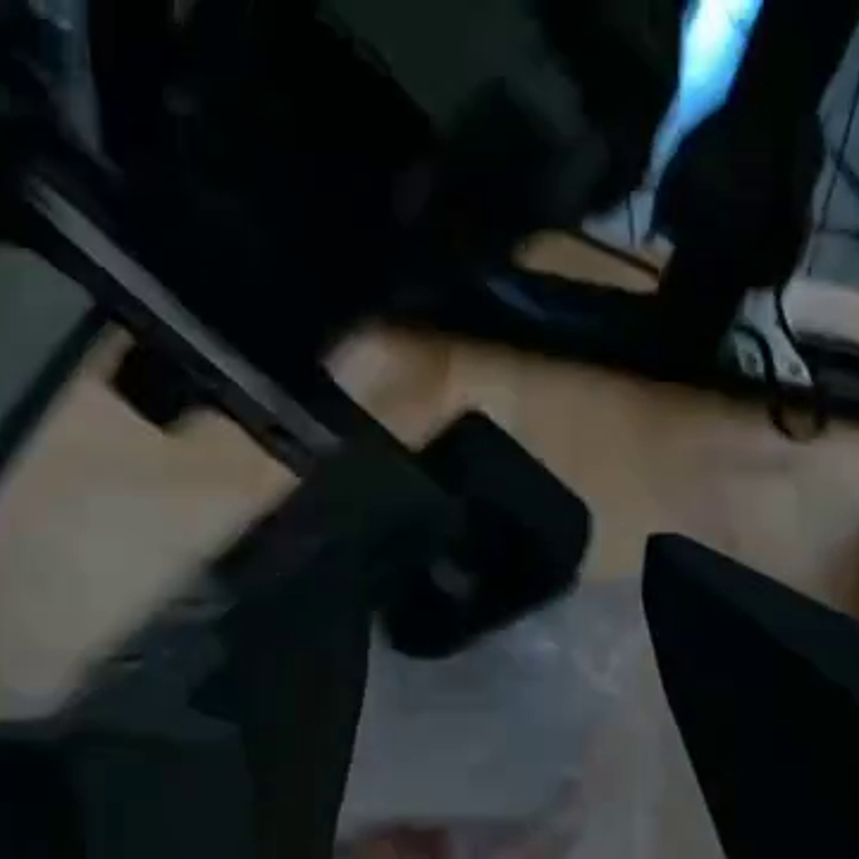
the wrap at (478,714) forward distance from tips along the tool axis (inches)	6.5
